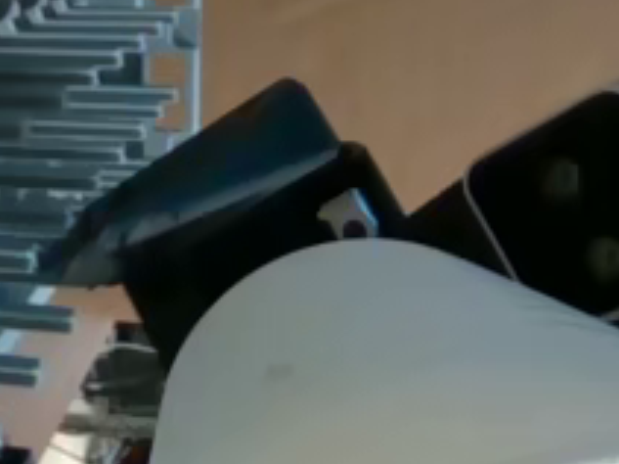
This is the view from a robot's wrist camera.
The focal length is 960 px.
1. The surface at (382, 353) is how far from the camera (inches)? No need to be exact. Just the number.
3
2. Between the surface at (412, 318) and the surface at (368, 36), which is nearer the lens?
surface at (412, 318)
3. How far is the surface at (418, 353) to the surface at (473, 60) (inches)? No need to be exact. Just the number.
34
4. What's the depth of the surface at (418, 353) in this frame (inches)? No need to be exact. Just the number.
3
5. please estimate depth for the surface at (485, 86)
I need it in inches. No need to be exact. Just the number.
36
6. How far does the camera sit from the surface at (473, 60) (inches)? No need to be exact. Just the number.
36
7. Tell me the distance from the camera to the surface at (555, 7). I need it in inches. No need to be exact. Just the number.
36
